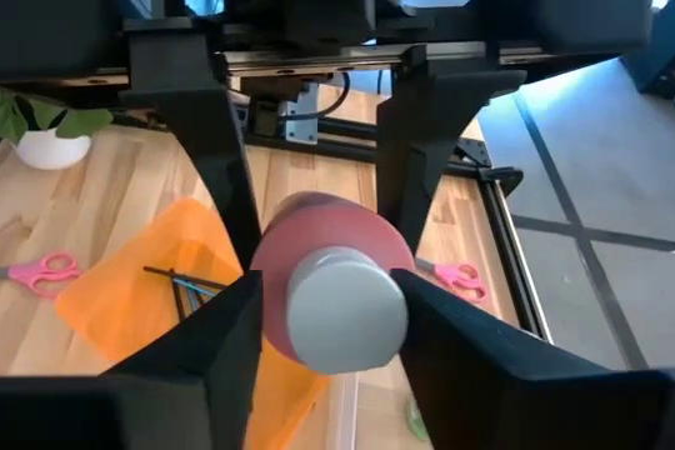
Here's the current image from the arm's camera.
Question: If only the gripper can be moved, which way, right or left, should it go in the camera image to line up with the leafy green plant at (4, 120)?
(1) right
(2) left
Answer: (2) left

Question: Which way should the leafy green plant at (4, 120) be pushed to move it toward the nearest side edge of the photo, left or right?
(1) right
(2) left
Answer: (2) left

